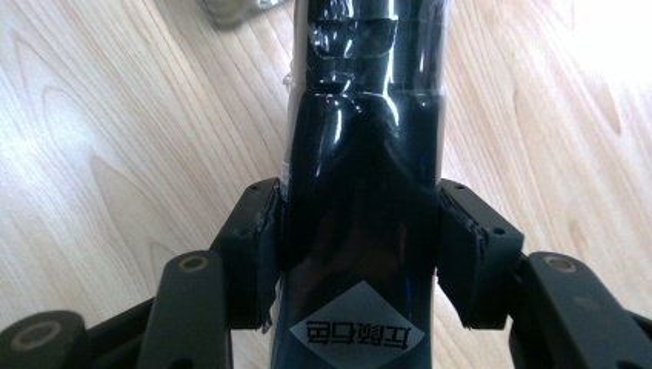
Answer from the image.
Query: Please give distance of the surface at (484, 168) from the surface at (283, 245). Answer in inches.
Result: approx. 6.2 in
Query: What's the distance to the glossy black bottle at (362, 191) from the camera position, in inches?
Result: approx. 3.0 in
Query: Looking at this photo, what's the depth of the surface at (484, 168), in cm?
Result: approx. 20.0 cm
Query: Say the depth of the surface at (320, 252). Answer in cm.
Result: approx. 7.9 cm
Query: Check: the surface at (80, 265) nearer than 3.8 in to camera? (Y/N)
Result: N
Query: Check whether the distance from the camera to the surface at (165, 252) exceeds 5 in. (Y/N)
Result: Y
